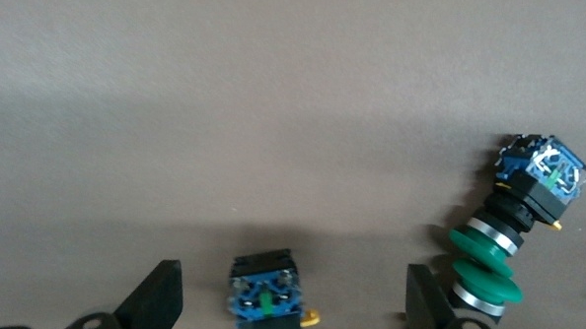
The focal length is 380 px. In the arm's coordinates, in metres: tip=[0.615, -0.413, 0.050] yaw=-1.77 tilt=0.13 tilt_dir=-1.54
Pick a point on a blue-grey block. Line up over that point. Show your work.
Blue-grey block: at (264, 300)
Where the gripper would land: (290, 256)
Offset right in the image ≈ -0.014 m
Offset up in the image ≈ -0.018 m
Image right, in the arm's axes = (cos(yaw), sin(yaw)) = (cos(-1.77), sin(-1.77)) = (-0.198, -0.980)
Image up, in the arm's axes = (-sin(yaw), cos(yaw)) = (0.980, -0.198)
Move = offset right × image right + offset up × image up = -0.014 × (-0.198, -0.980) + (-0.018) × (0.980, -0.198) = (-0.015, 0.017) m
Target = tip + move = (0.615, -0.413) + (-0.015, 0.017) = (0.600, -0.396) m
Length of the move = √((-0.015)² + 0.017²) = 0.023 m
Lined up before the move (within 0.02 m)? 0.023 ≥ 0.02, so no
